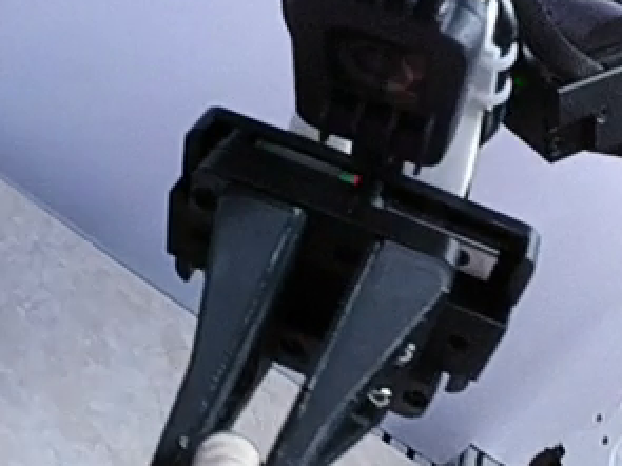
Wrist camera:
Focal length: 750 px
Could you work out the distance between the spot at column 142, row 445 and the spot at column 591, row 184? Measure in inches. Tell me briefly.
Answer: approx 17.9 inches
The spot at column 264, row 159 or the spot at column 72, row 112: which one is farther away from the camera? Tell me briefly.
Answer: The spot at column 72, row 112, it's more distant.
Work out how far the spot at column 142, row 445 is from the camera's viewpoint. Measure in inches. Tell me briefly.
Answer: About 20.6 inches from the camera.
